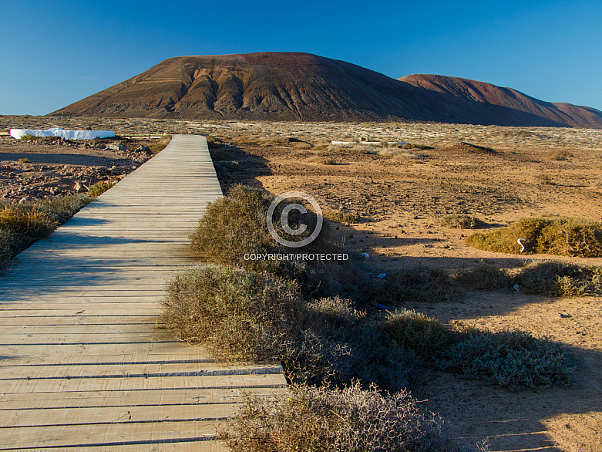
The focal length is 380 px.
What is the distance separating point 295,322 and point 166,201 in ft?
14.4

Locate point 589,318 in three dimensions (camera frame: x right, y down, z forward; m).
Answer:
(3.23, 1.03, 4.30)

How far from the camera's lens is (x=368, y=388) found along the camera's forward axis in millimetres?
2646

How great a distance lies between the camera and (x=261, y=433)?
5.18 feet

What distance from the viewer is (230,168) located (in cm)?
1352

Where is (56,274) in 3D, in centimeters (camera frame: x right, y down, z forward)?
(-218, 44, 337)

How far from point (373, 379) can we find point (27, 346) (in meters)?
2.26

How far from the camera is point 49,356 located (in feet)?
7.30

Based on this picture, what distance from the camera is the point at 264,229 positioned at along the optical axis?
4125 mm

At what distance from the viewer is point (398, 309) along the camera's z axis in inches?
175

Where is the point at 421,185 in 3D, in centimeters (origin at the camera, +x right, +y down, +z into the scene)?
(403, -136, 1282)

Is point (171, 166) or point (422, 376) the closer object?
point (422, 376)

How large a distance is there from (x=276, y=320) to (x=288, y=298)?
0.78 ft

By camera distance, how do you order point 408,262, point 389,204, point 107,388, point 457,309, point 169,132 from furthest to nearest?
point 169,132 → point 389,204 → point 408,262 → point 457,309 → point 107,388

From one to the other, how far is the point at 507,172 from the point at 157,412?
17.4 meters

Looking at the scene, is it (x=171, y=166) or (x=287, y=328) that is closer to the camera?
(x=287, y=328)

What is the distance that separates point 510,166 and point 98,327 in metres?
19.0

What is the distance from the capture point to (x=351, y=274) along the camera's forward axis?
4.97m

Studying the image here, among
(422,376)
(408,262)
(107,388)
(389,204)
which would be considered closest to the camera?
(107,388)

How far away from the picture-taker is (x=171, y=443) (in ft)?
5.53

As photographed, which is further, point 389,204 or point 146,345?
point 389,204

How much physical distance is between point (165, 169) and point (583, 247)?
29.3 ft

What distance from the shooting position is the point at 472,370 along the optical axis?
3.22 metres
